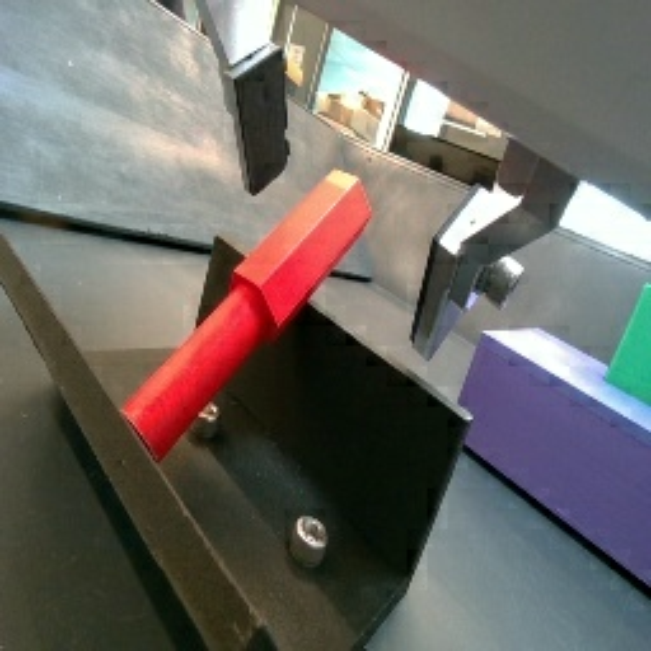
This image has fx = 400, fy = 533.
> Identify the one closer to the camera: the spot at pixel [181, 171] or the spot at pixel [288, 387].
spot at pixel [288, 387]
> Assess if the fixture at [306, 446] is at a larger distance from the camera than the spot at pixel [87, 75].
no
> In this picture, how far from the camera is the spot at pixel [390, 370]? I need it in millimetres. Digits only.
124
> So how far away from us is the spot at pixel [614, 601] in this picture? I need it in millimetres. Digits only.
169
> What's the z-distance of the spot at pixel [288, 308] from the camera? I need it in millimetres. Digits only.
127
> How far is the spot at pixel [647, 436] from where the picture was taken? I need it in millimetres. Digits only.
183
